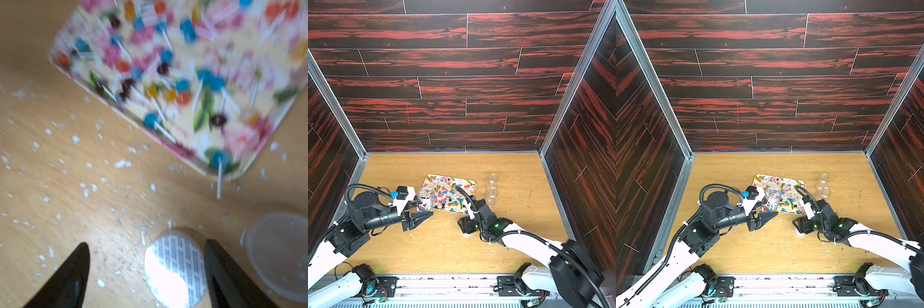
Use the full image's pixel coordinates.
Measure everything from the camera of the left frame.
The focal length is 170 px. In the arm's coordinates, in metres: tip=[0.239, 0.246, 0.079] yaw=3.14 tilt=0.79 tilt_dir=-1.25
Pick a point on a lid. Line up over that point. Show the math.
Lid: at (176, 268)
Going straight down, the gripper lands at: (166, 232)
Offset right in the image ≈ 0.008 m
Offset up in the image ≈ -0.026 m
Image right, in the arm's axes = (cos(yaw), sin(yaw)) = (cos(3.14), sin(3.14)) = (-1.000, 0.002)
Image up, in the arm's axes = (-sin(yaw), cos(yaw)) = (-0.002, -1.000)
Move = offset right × image right + offset up × image up = 0.008 × (-1.000, 0.002) + (-0.026) × (-0.002, -1.000) = (-0.008, 0.026) m
Target = tip + move = (0.239, 0.246) + (-0.008, 0.026) = (0.231, 0.272) m
Distance to move = √((-0.008)² + 0.026²) = 0.027 m
Lined up already (within 0.02 m)? 0.027 ≥ 0.02, so no
